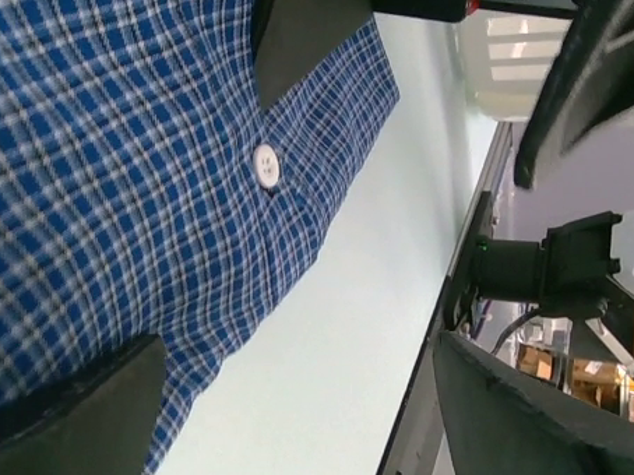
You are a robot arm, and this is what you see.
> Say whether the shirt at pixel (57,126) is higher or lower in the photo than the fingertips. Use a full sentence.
In the photo, the shirt at pixel (57,126) appears higher than the fingertips.
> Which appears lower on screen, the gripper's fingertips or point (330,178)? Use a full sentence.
In the photo, the gripper's fingertips appear lower than point (330,178).
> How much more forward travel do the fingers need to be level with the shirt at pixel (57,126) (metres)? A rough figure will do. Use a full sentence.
Counting only the direction the gripper points, the shirt at pixel (57,126) is ahead of the jaw tips by 0.01 m.
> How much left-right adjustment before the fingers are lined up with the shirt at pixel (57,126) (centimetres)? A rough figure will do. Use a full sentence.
The lateral shift required before the jaws line up with the shirt at pixel (57,126) is 4 cm left.
